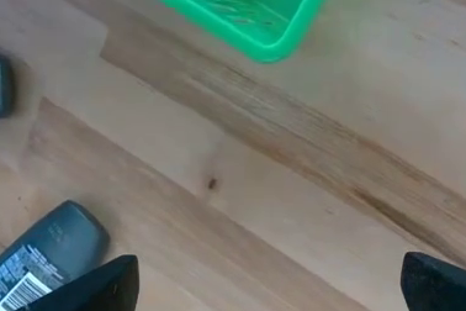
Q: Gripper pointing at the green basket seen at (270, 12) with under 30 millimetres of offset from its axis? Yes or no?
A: no
